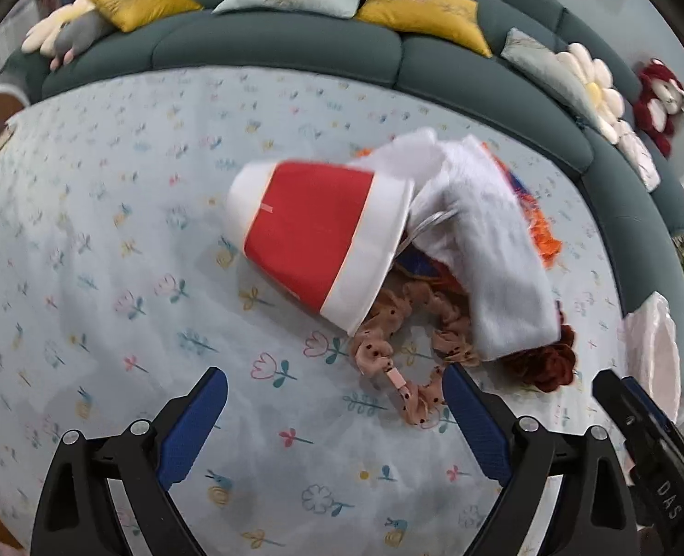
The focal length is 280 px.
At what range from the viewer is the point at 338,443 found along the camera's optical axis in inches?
5.04

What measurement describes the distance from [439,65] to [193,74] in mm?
595

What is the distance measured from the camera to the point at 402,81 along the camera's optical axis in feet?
1.88

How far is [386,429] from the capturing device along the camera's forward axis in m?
0.14

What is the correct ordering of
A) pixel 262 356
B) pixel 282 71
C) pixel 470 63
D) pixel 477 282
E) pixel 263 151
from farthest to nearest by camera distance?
pixel 470 63, pixel 282 71, pixel 263 151, pixel 262 356, pixel 477 282

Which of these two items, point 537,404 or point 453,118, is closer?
point 537,404

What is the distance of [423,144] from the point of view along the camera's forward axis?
5.77 inches

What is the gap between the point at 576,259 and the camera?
228 millimetres

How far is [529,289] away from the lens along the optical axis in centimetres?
12.3

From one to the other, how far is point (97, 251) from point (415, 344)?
0.731 feet

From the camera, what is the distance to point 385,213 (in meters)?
0.13

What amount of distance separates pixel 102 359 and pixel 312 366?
12.8 centimetres

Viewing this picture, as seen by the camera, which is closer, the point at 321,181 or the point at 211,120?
the point at 321,181

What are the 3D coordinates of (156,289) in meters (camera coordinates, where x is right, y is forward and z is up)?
(-0.111, 0.144, -0.006)

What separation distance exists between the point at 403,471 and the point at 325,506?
1.79 inches

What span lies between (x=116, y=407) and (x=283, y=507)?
0.11 metres

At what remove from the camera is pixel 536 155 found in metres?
0.31

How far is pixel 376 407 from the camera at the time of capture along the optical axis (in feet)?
0.46

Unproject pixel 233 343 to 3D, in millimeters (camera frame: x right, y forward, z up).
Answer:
(-58, 141, -35)

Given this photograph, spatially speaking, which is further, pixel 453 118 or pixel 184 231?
pixel 453 118

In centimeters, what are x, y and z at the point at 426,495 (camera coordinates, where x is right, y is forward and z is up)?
(4.9, 11.9, -12.1)

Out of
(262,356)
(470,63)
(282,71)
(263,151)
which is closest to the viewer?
(262,356)

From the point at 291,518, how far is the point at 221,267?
147 millimetres
